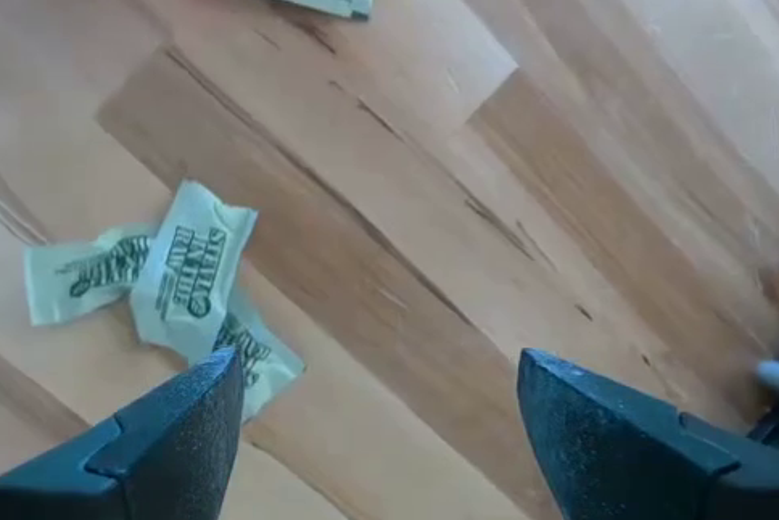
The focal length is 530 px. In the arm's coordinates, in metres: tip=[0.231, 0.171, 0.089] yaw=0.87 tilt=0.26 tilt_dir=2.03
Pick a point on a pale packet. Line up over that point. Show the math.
Pale packet: pixel (185, 284)
Going straight down, the gripper lands at: (336, 296)
Offset right in the image: about -0.056 m
Offset up in the image: about 0.008 m
Image right, in the arm's axes = (cos(yaw), sin(yaw)) = (cos(0.87), sin(0.87)) = (0.645, 0.764)
Image up, in the arm's axes = (-sin(yaw), cos(yaw)) = (-0.764, 0.645)
Move = offset right * image right + offset up * image up = -0.056 * (0.645, 0.764) + 0.008 * (-0.764, 0.645) = (-0.042, -0.038) m
New position = tip + move = (0.231, 0.171) + (-0.042, -0.038) = (0.189, 0.133) m
Distance to move = sqrt((-0.042)^2 + (-0.038)^2) = 0.057 m
Lined up already (within 0.02 m)? 0.057 >= 0.02, so no
